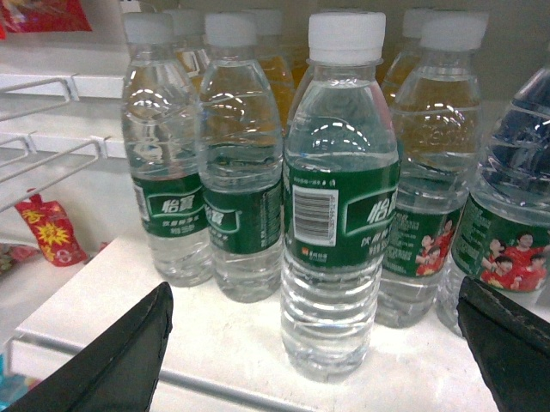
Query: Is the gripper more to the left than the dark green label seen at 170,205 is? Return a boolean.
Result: False
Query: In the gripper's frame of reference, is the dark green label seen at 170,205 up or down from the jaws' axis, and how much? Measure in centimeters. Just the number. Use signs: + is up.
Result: -6.1
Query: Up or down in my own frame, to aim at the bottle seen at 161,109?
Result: up
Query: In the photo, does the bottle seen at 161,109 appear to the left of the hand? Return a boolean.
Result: True
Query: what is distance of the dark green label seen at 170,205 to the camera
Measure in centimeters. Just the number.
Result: 27.4
